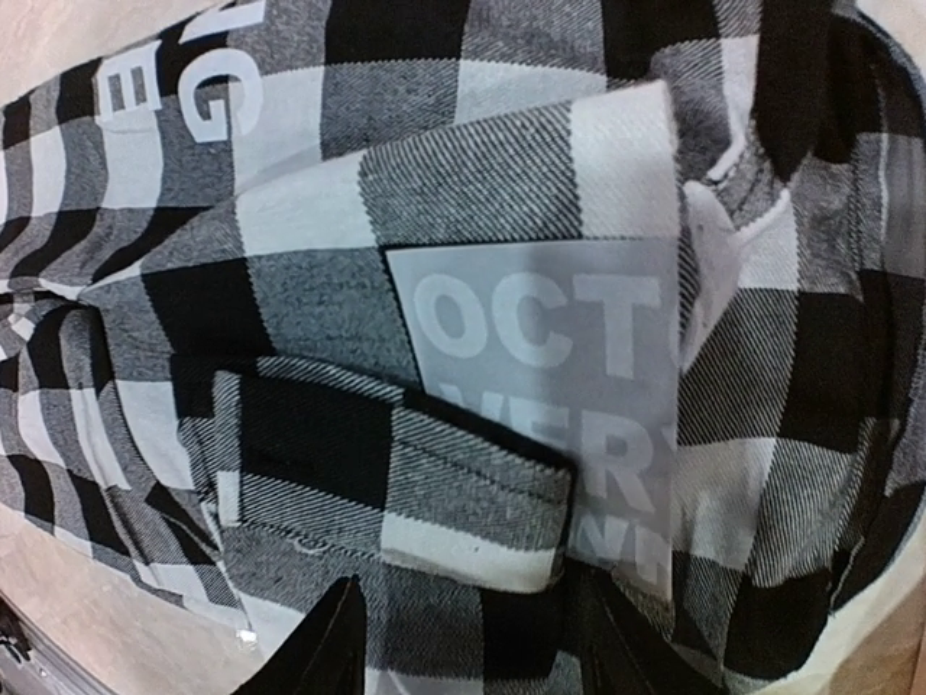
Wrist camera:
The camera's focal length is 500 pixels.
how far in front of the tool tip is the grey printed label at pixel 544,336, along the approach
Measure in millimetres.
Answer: 6 millimetres.
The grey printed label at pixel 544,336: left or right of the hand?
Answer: Right, I think.
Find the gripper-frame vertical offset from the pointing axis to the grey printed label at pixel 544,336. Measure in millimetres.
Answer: The gripper should go 57 millimetres up.
